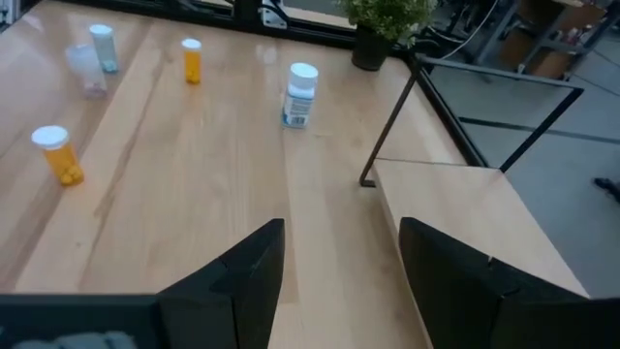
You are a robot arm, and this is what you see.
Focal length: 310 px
**Question:** sideways and vertical correction to aim the gripper at the bottle at 304,73 in centimeters?
**Answer:** left: 2.1 cm and up: 3.7 cm

**Question:** Measure how far the white cap at 50,136 is from the gripper's fingertips. Give it in centimeters.
**Answer:** 31.0 cm

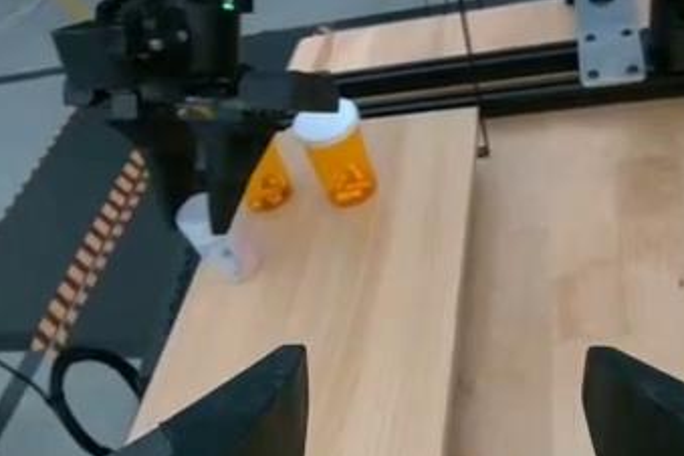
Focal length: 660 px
**Question:** Measure how far the small orange bottle at 269,190 is from the gripper's fingertips. Give it in centimeters.
**Answer:** 40.0 cm

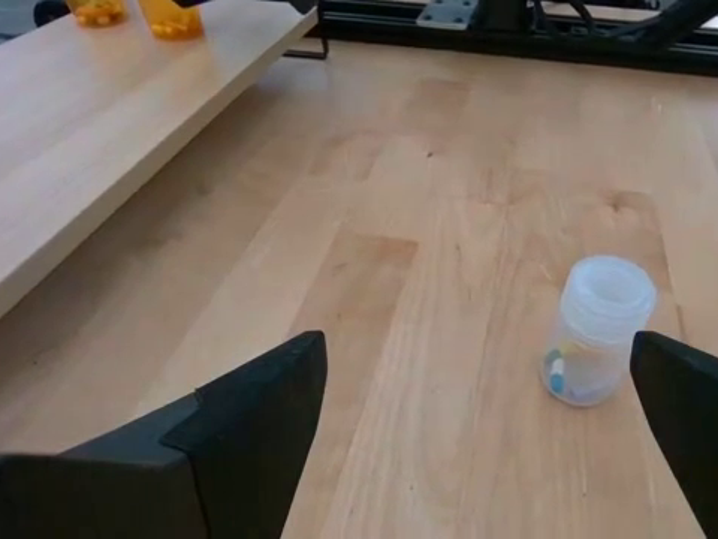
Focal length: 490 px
**Question:** Measure how far the orange bottle at 175,23 is from the gripper's fingertips. Give it in centimeters.
**Answer:** 39.3 cm

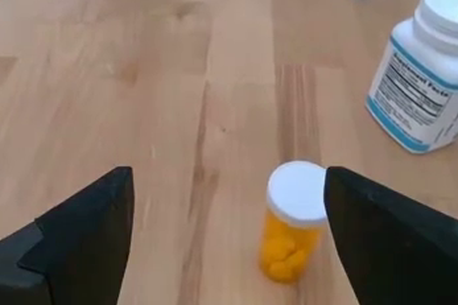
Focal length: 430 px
**Question:** Measure how far the white bottle at 441,65 is from the gripper's fingertips. Give it in centimeters.
**Answer:** 15.1 cm

